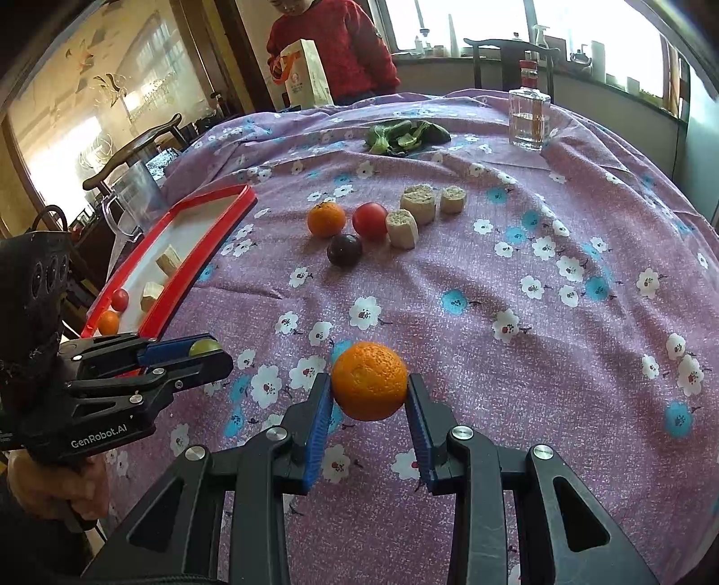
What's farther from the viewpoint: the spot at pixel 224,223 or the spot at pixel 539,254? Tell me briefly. Looks like the spot at pixel 224,223.
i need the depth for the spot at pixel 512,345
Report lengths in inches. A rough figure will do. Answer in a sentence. The depth is 6 in.
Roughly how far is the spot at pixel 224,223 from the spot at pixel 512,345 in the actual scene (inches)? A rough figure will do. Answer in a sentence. My estimate is 13 in.
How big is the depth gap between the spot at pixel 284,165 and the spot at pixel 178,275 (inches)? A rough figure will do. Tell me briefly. About 6 in.
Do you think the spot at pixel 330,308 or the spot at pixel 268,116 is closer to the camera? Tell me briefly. Should be the spot at pixel 330,308.
